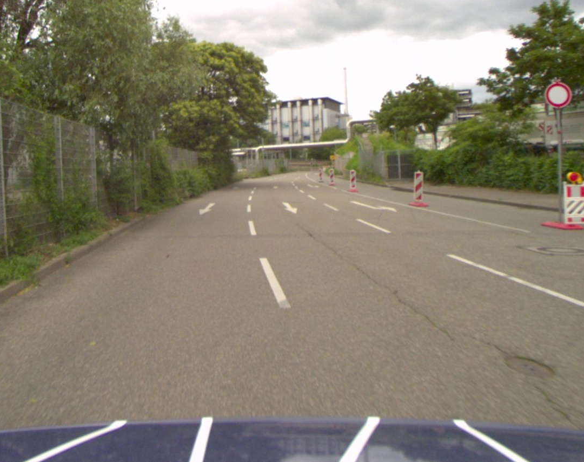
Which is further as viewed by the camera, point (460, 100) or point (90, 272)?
point (460, 100)

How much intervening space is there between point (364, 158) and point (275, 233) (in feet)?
120

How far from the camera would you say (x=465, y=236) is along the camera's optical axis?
1123cm

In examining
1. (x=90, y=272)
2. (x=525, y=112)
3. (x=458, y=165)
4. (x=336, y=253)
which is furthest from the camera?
(x=458, y=165)

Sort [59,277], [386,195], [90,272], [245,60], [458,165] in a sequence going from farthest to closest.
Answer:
[245,60]
[458,165]
[386,195]
[90,272]
[59,277]

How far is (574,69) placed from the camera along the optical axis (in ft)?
67.6

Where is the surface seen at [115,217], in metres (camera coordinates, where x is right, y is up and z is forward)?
(-5.13, 0.36, 13.52)

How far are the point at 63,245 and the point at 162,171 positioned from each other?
448 inches

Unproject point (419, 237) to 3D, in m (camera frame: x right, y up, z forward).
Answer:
(2.53, -0.09, 11.11)

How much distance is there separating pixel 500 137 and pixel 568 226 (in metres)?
17.3

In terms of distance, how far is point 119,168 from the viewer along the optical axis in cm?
1330

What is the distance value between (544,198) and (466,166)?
11.0 metres

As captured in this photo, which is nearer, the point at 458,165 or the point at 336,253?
the point at 336,253

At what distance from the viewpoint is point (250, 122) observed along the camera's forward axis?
44234mm

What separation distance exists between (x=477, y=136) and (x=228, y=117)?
18562 mm

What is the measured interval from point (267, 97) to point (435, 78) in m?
13.4

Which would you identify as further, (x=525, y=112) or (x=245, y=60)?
(x=245, y=60)

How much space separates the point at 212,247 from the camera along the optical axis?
9.38 m

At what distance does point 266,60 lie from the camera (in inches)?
1426

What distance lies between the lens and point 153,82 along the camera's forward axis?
1237 centimetres

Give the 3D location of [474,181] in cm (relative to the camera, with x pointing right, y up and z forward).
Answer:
(961, 284, 2914)

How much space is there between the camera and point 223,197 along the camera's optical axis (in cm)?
2259

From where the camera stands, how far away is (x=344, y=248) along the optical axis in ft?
31.4
